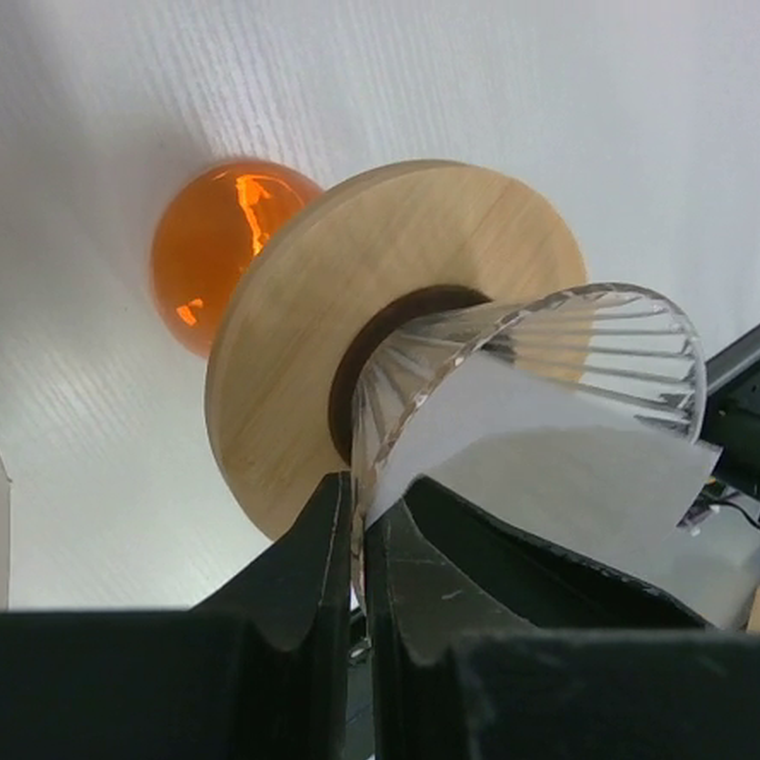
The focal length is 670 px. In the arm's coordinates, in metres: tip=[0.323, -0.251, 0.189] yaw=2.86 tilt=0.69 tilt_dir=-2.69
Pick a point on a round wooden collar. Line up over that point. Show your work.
Round wooden collar: pixel (404, 230)
Where the gripper would land: (300, 446)
Error right in the image ≈ 0.026 m
Error up in the image ≈ 0.052 m
Image right, in the arm's axes = (cos(yaw), sin(yaw)) = (cos(2.86), sin(2.86)) = (-0.961, 0.278)
Image up, in the arm's axes = (-sin(yaw), cos(yaw)) = (-0.278, -0.961)
Move = error right × image right + error up × image up = 0.026 × (-0.961, 0.278) + 0.052 × (-0.278, -0.961) = (-0.039, -0.043) m
Target = tip + move = (0.323, -0.251) + (-0.039, -0.043) = (0.284, -0.294) m
Length of the move = √((-0.039)² + (-0.043)²) = 0.058 m
Already lined up (within 0.02 m)? 0.058 ≥ 0.02, so no
